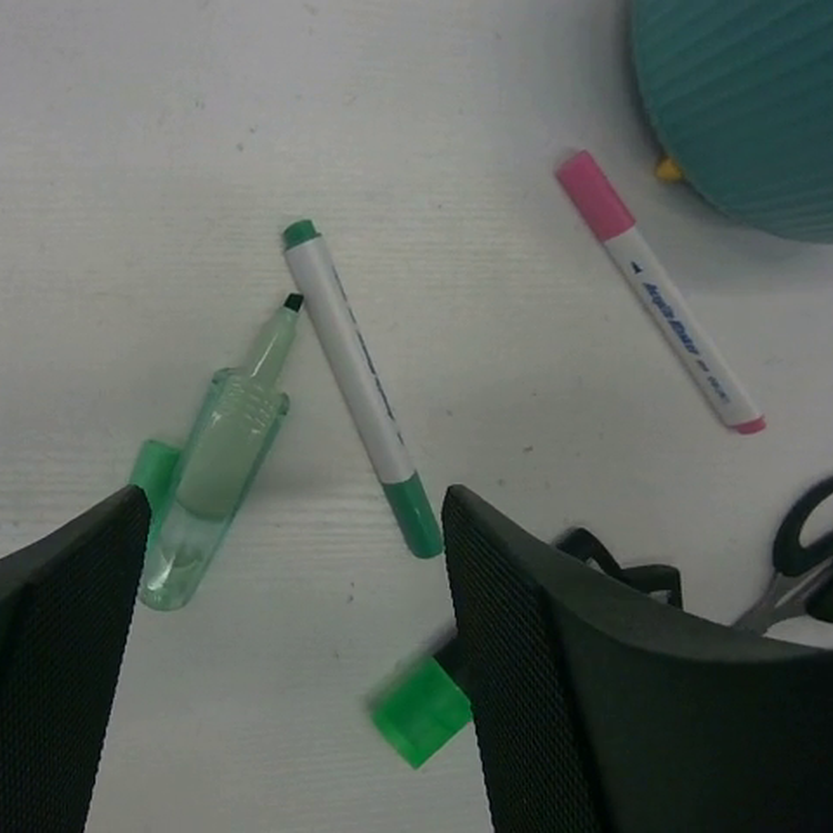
the pink highlighter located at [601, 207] offset left or right of the fingertips (cm; count left as positive): -10.4
the cap located at [424, 710] horizontal side vs hand: right
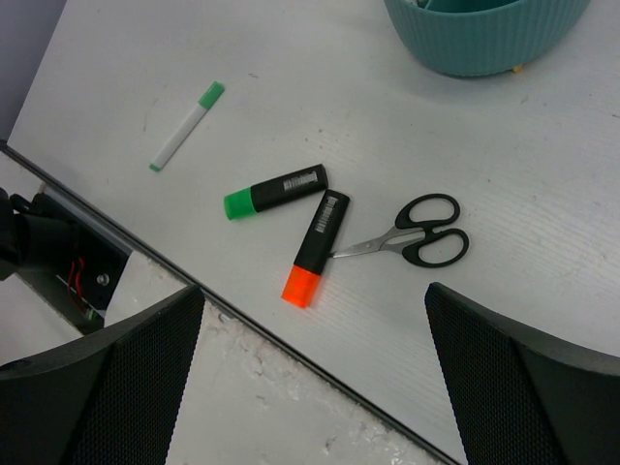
the scissors offset left or right of the fingertips (cm; count left as positive): -7.6
the metal strip horizontal side vs hand: left
